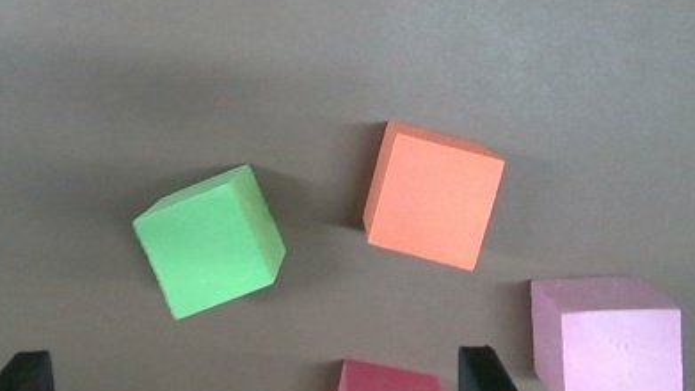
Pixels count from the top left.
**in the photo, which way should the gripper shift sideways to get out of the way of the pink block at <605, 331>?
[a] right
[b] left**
[b]

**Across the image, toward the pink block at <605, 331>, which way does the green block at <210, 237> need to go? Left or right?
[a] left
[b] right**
[b]

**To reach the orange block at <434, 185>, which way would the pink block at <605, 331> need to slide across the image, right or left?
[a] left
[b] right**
[a]

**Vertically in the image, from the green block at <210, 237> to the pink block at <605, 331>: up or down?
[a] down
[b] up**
[a]

